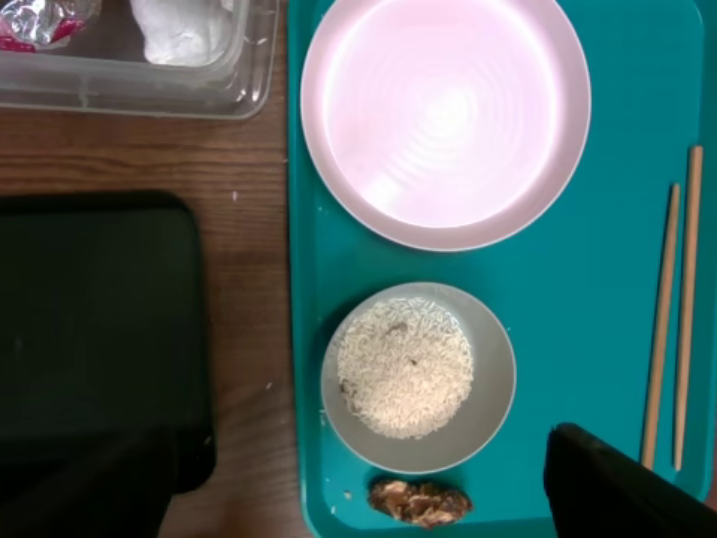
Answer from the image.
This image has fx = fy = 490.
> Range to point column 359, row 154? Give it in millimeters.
317 millimeters or so.
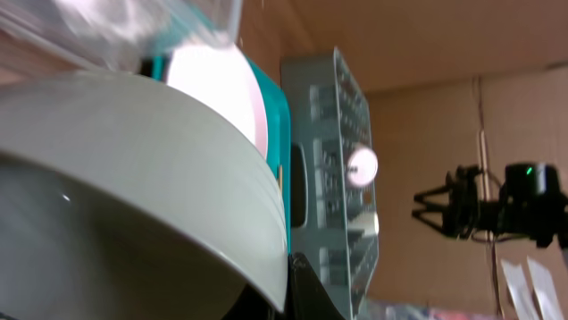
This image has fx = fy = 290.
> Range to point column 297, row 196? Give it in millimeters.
522 millimeters or so.
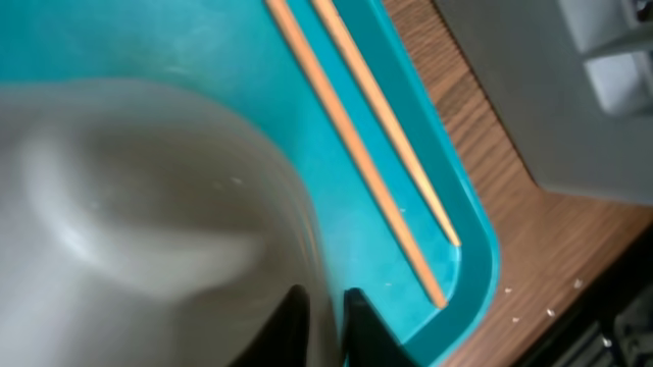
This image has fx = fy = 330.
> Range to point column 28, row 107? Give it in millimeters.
114 millimeters or so.
